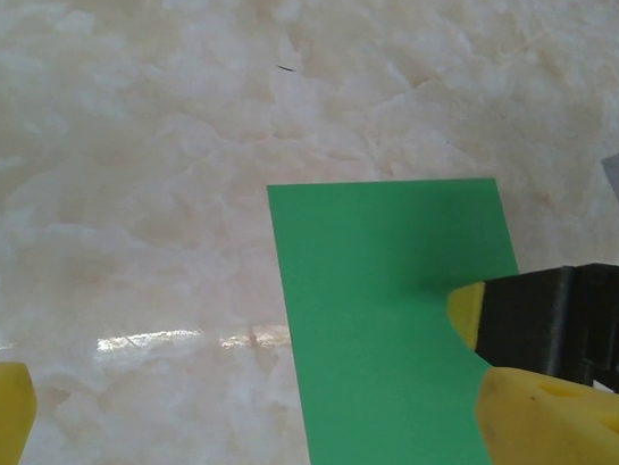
Give the distance from the end effector fingertips to the green sheet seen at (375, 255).
Answer:
About 7.7 in.
